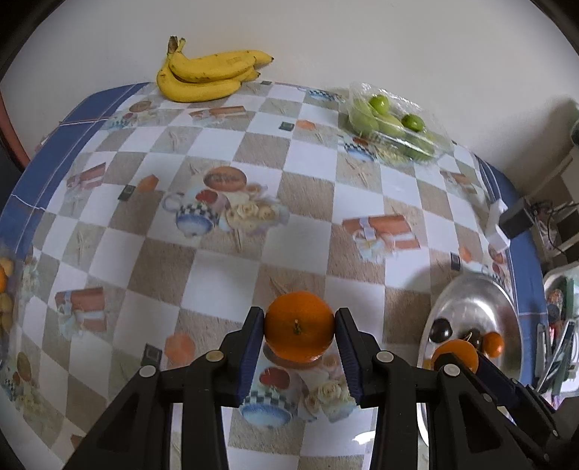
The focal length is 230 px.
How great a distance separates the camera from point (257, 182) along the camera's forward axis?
10.56 inches

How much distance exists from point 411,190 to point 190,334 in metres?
0.335

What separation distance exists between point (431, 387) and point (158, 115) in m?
0.472

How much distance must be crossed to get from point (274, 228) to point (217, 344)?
0.130 meters

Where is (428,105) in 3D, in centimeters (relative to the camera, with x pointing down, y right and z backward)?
(-28.5, 29.2, -36.7)

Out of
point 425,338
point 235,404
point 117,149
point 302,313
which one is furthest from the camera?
point 117,149

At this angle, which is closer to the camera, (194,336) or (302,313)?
(302,313)

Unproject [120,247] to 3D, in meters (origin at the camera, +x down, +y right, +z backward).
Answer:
(0.010, -0.193, -0.209)

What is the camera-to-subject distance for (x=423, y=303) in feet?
0.732

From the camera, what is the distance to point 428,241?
10.38 inches

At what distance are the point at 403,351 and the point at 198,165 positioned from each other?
32.5cm

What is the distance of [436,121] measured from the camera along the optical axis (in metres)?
0.341

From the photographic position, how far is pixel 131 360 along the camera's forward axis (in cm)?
15.7

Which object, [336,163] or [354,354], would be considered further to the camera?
[336,163]

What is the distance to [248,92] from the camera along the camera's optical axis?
1.218 feet

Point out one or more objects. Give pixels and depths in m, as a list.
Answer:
- orange [299, 326]: 0.106 m

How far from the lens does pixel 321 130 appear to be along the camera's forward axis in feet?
1.088

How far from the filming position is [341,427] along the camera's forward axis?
0.507 ft
